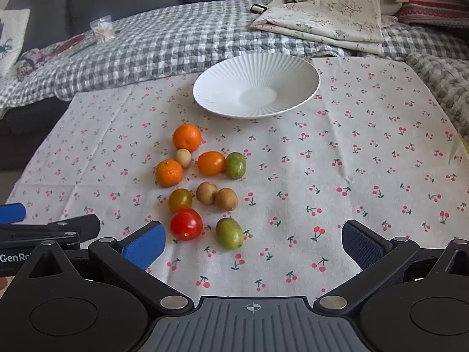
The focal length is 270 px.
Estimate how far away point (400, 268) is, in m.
0.07
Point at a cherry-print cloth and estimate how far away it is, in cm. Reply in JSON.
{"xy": [372, 151], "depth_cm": 35.6}
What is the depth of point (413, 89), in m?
0.42
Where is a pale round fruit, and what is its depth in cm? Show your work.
Location: (206, 192)
Edge pixels: (203, 203), (210, 182)
Apparent size = √((210 - 203)² + (203 - 182)²) = 22 px
Real size ≈ 2.7 cm
Distance from the camera = focal length × real size / apparent size = 270 × 2.7 / 22 = 33.1 cm
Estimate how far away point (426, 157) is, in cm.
32.8
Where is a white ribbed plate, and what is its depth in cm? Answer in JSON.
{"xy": [246, 86], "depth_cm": 49.8}
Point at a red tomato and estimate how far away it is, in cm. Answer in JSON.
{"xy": [186, 225], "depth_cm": 27.9}
